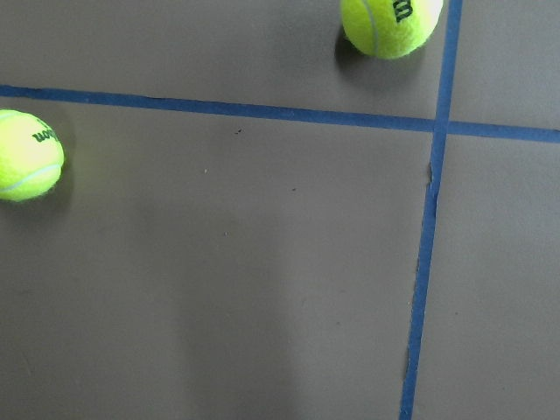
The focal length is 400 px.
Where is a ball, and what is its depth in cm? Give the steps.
Pixel: (388, 30)
Edge pixels: (344, 29), (433, 29)
Apparent size = 433 - 344 = 89 px
Physical size ≈ 6.0 cm
Distance = focal length * physical size / apparent size = 400 * 6.0 / 89 = 27.0 cm
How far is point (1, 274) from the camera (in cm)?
35.2
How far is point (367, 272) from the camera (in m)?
0.329
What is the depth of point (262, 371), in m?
0.340
